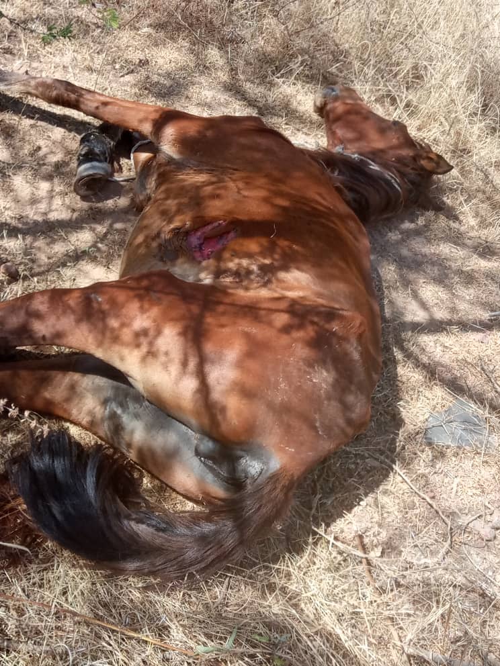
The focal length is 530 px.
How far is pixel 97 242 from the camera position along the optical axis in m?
3.00

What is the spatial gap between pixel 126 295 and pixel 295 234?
0.83 meters

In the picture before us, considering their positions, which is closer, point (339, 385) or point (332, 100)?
point (339, 385)

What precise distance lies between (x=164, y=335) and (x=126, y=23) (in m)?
3.03

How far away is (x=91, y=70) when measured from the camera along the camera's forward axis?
3.67 m

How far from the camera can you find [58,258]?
287 cm

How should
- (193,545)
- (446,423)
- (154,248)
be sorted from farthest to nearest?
(446,423) > (154,248) > (193,545)

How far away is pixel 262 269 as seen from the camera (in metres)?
2.30

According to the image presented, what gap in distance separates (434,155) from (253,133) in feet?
5.34

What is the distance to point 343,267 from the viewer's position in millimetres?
2451

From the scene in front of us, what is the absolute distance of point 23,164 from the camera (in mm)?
3088

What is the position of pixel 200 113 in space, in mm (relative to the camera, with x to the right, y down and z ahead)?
(-362, -1607, 3854)

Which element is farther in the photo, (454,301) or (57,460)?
(454,301)

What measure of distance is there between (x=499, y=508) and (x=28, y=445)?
2.33 metres

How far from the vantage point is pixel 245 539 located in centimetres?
192

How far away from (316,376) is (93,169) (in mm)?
1849

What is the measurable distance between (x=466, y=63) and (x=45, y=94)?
3381 mm

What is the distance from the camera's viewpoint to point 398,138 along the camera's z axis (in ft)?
12.8

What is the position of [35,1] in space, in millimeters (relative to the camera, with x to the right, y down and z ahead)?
(-1519, -2354, 3734)

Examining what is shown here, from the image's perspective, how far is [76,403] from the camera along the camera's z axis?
2293mm

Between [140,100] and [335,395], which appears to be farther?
[140,100]

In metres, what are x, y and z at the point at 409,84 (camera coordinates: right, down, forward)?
(1.37, -2.12, 4.50)

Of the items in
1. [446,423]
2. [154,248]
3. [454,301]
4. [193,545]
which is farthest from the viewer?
[454,301]
